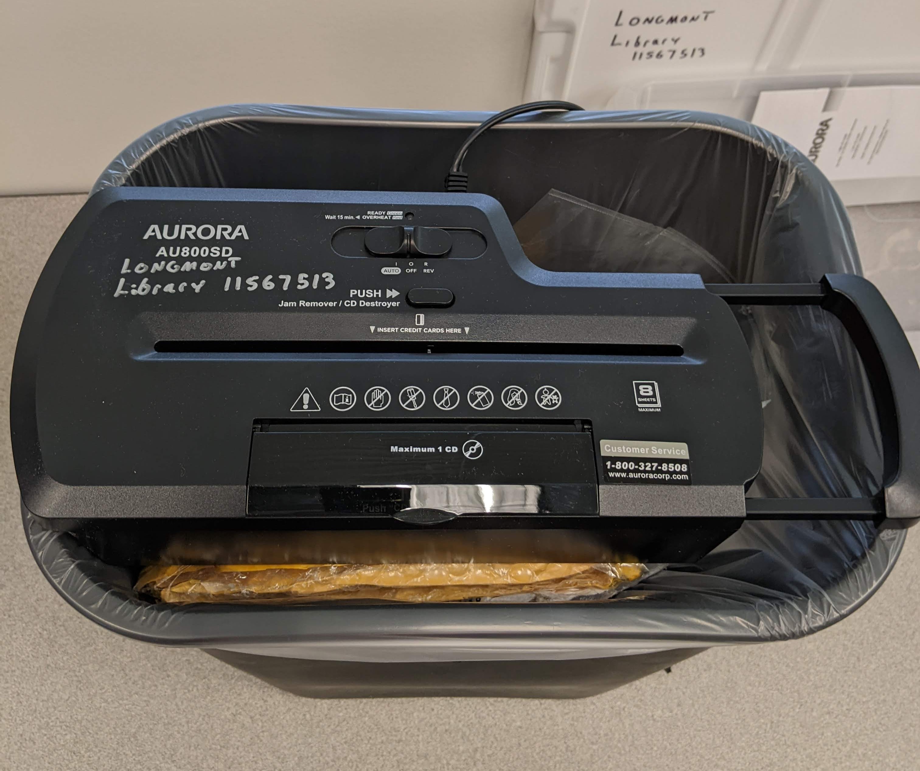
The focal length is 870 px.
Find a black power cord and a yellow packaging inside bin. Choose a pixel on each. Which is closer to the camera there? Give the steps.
Black power cord: pixel (457, 171), depth ~ 44.7 cm
Yellow packaging inside bin: pixel (388, 580), depth ~ 37.1 cm
Comparison: 37.1 < 44.7
Closer: yellow packaging inside bin
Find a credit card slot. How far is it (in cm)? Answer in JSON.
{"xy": [430, 347], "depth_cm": 36.2}
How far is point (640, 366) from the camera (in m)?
0.35
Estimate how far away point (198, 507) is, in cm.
32.5
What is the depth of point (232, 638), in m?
0.33
